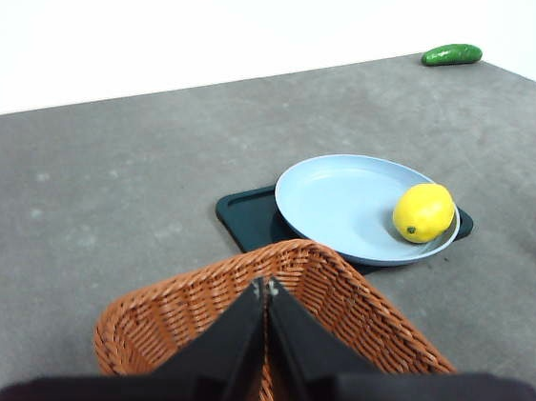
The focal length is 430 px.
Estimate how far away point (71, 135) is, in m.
0.609
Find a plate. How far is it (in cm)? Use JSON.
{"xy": [338, 199], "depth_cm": 53.1}
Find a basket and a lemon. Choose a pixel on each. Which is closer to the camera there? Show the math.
Basket: at (151, 322), depth ≈ 31.5 cm
Lemon: at (424, 210), depth ≈ 44.6 cm
Depths: 31.5 < 44.6
Closer: basket
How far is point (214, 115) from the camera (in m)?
0.698
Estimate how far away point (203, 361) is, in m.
0.083
